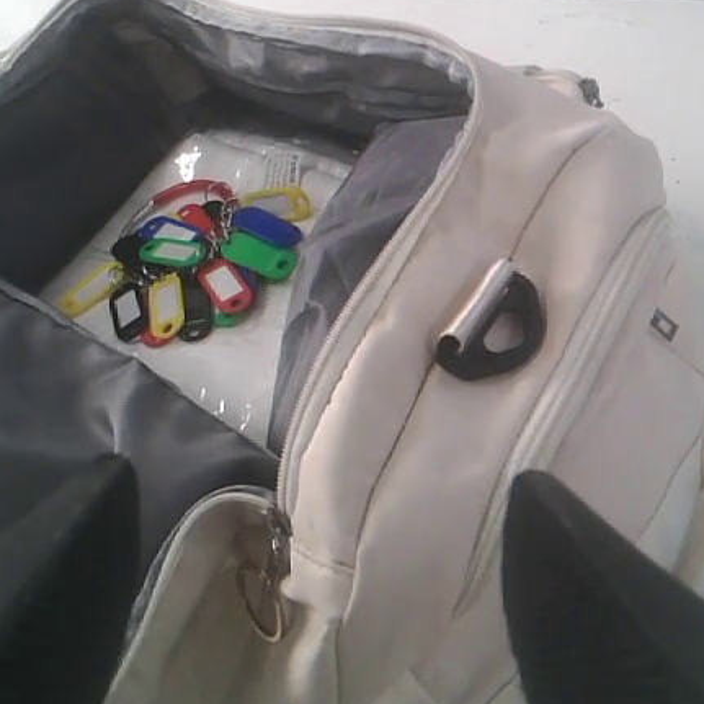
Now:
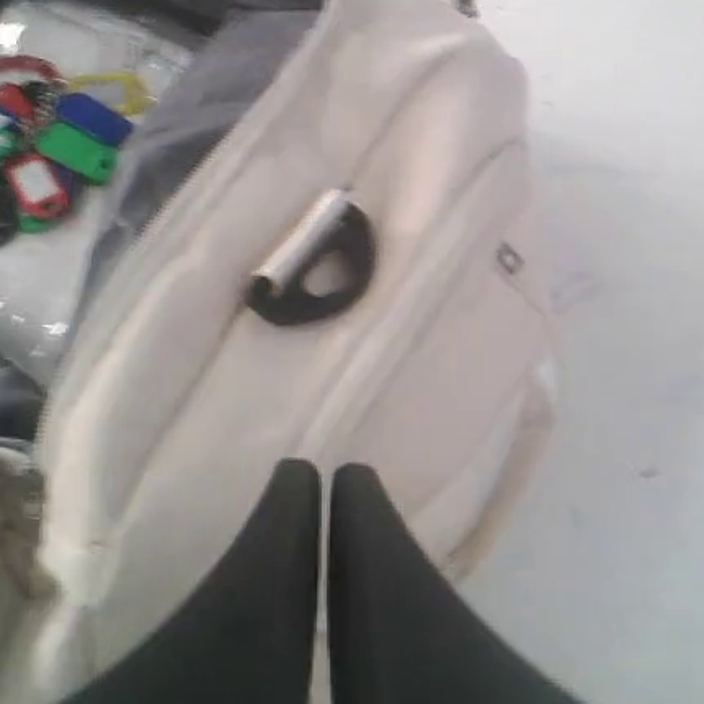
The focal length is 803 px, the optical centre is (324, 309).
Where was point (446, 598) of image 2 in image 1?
on the gripper
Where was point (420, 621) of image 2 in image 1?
on the gripper
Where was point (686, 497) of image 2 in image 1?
out of view
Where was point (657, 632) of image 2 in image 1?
out of view
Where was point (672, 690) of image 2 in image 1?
out of view
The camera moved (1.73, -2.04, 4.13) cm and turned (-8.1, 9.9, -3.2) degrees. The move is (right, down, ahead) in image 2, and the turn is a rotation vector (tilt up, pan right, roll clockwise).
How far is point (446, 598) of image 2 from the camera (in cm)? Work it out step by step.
In image 1: it moves with the camera, so can't triangulate
Estimated depth ≈ 8.2 cm
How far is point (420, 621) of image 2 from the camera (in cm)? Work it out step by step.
In image 1: it moves with the camera, so can't triangulate
Estimated depth ≈ 7.7 cm
